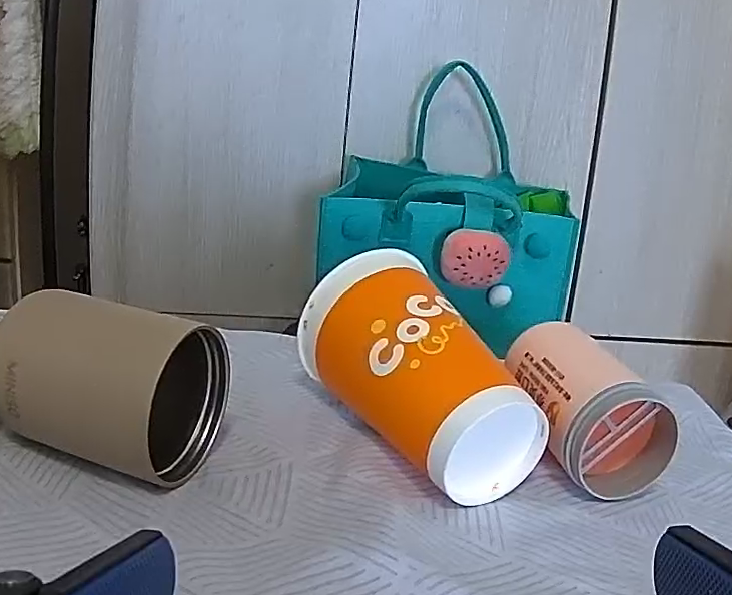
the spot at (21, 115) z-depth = 86.8 cm
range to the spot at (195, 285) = 102.3 cm
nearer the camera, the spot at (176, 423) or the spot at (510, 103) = the spot at (176, 423)
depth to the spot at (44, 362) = 30.5 cm
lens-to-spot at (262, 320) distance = 104.5 cm
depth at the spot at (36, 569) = 25.7 cm
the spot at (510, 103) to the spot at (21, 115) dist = 64.4 cm
